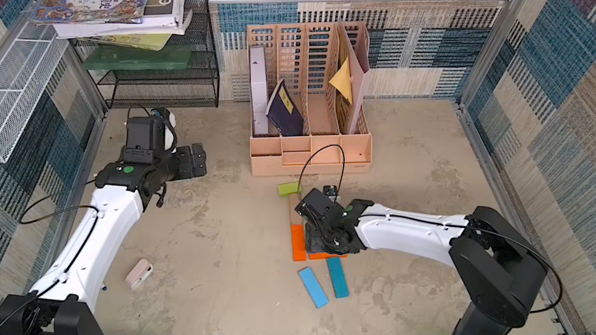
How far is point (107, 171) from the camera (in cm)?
58.3
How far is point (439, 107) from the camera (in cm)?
122.6
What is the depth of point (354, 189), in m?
1.033
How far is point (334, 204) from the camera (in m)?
0.737
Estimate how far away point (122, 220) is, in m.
0.526
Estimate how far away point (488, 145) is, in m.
1.158
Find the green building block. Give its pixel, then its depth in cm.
(285, 187), 103.4 cm
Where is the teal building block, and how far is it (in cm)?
(334, 265), 89.7 cm
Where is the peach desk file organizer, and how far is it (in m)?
(307, 109), 1.191 m
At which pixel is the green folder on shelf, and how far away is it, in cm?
(98, 57), 100.9 cm
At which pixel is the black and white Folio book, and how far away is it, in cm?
(166, 11), 81.0 cm
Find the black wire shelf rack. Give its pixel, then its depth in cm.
(181, 68), 95.5 cm
